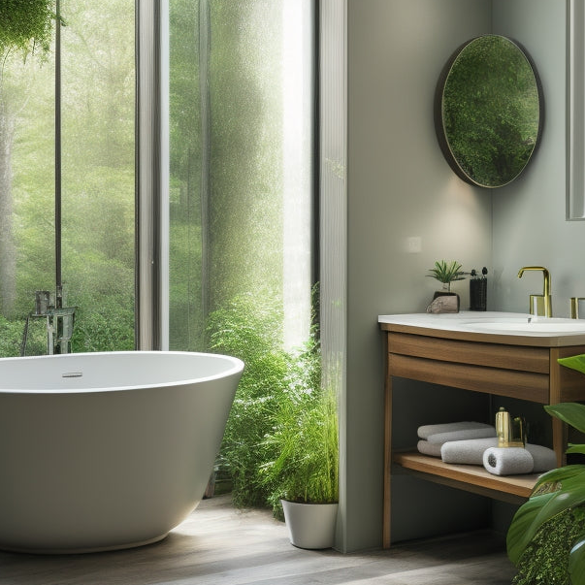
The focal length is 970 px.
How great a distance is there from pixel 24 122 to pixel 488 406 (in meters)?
2.42

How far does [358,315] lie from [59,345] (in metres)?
1.52

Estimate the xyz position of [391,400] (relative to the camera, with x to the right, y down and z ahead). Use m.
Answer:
(0.37, 0.40, 3.62)

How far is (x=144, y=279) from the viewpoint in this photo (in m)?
4.61

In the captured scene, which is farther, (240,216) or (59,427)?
(240,216)

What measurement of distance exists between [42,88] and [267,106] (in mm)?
1084

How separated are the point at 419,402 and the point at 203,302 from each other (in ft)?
3.94

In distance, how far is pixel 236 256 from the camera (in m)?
4.37

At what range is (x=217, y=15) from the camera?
14.3 ft

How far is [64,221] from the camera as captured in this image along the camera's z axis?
4544 millimetres

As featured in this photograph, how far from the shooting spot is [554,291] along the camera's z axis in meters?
3.63

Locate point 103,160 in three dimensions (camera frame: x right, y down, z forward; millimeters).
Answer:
(-900, -628, 4610)

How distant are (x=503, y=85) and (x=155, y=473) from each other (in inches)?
77.1

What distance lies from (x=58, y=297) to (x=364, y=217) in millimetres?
1565

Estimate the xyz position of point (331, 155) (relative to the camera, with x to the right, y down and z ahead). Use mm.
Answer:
(145, -511, 3618)

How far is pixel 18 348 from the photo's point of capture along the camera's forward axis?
444 centimetres

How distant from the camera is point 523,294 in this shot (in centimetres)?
378

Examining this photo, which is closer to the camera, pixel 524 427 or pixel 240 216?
pixel 524 427

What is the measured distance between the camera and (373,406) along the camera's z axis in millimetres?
3610

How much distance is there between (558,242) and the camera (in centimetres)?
362
